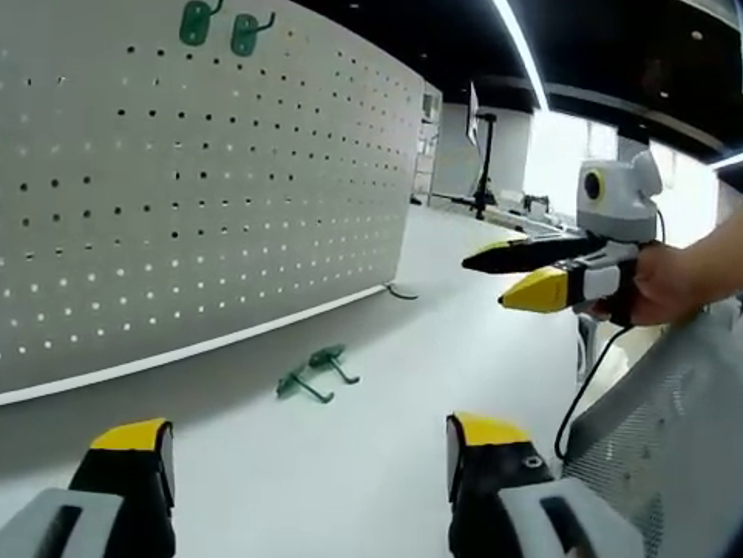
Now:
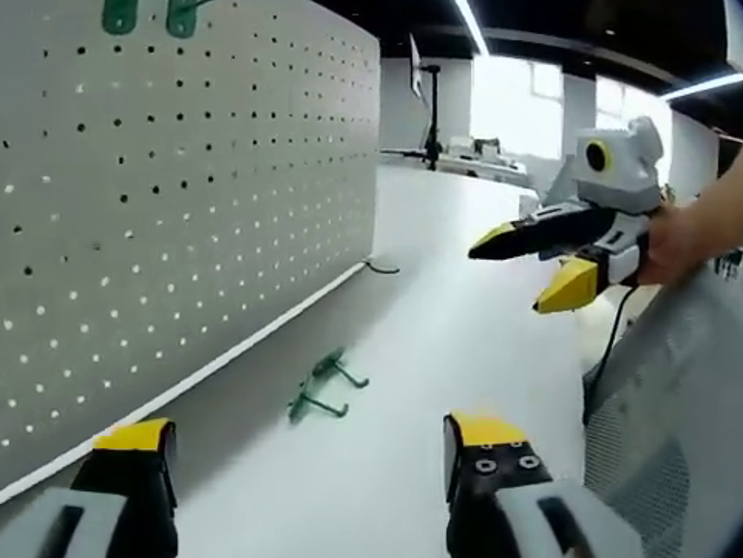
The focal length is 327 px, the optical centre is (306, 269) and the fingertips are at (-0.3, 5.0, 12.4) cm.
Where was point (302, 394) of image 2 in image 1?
[292, 375]
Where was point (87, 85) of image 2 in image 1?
[160, 81]
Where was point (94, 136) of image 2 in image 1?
[158, 123]
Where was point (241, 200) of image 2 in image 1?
[275, 200]
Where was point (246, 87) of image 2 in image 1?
[292, 105]
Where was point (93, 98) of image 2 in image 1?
[163, 92]
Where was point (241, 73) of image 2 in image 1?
[289, 92]
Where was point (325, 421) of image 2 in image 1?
[311, 403]
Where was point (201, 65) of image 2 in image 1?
[256, 81]
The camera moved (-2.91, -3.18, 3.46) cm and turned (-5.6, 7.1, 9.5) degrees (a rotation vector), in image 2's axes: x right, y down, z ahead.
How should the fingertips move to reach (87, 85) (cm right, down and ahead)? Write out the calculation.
Same point in image 1: (160, 81)
Lens distortion: too large to triangulate
Depth by eye: about 14.4 cm
Right of the camera: about -13.5 cm
Down from the camera: about -11.3 cm
From the fingertips = (right, down, depth) - fingertips = (-13.5, -11.3, 14.4) - (-0.3, 5.0, 12.4) = (-13.2, -16.3, 2.0) cm
Between the fingers? no
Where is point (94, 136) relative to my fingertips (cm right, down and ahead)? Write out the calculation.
Same point in image 1: (158, 123)
Lens distortion: too large to triangulate
Depth by eye: about 16.1 cm
Right of the camera: about -13.2 cm
Down from the camera: about -8.3 cm
From the fingertips = (right, down, depth) - fingertips = (-13.2, -8.3, 16.1) - (-0.3, 5.0, 12.4) = (-12.9, -13.3, 3.7) cm
Between the fingers? no
